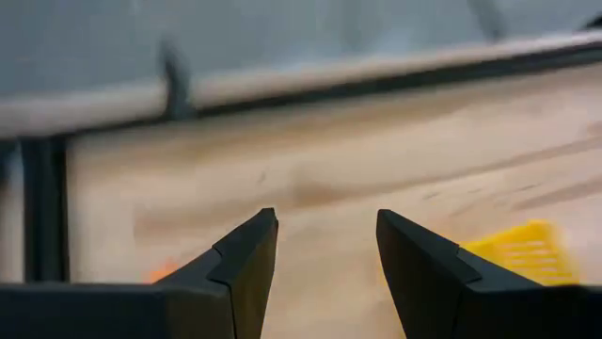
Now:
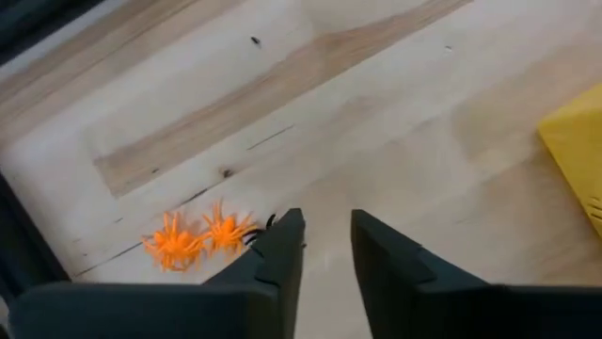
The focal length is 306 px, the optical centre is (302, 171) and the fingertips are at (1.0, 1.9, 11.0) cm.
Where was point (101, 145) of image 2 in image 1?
[146, 202]
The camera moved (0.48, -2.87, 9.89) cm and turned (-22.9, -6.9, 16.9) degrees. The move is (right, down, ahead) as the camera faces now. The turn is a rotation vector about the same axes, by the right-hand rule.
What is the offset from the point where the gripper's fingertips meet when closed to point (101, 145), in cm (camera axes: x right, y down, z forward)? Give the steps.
Same point in image 1: (146, 202)
Lens distortion: small
Without the rotation = (146, 202) rotated by (22.9, 6.9, -16.9) degrees = (185, 118)
Shift in x = 185 - 101 = 84 px
Pixels from centre = 185 - 302 = -117 px
Depth = (focal length × move right - pixels from centre × move ahead) / shift = (306 × 0.48 - (-117) × 9.89) / 84 = (146.88 - (-1157.13)) / 84 = 1304.01 / 84 = 15.5 cm
Right of the camera ≈ -10.3 cm
Down from the camera ≈ -1.4 cm
From the fingertips = (right, down, depth) - fingertips = (-10.3, -1.4, 15.5) - (1.0, 1.9, 11.0) = (-11.3, -3.3, 4.5) cm
Would closing now pinch that exact spot? no
